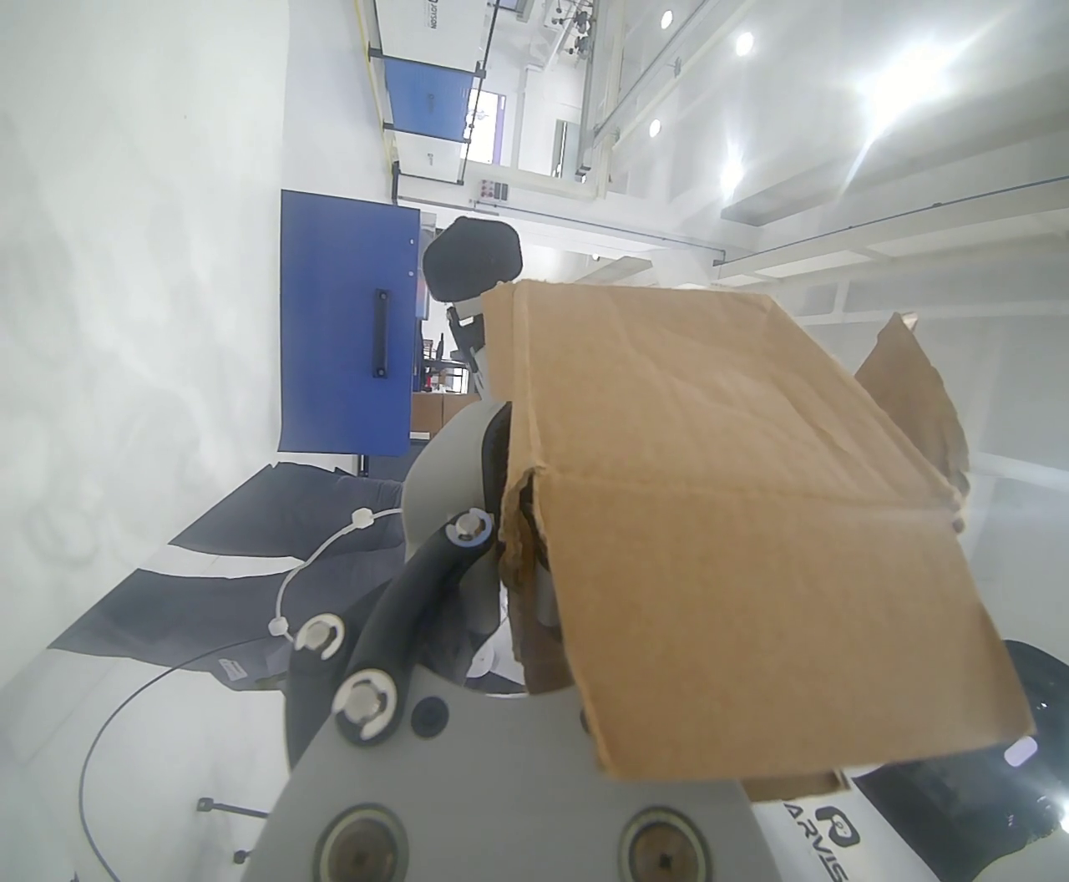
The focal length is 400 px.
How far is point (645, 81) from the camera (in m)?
4.96
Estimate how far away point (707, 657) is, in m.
0.06
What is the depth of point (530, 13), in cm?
519.0
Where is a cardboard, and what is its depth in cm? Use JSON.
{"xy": [770, 605], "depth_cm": 6.5}
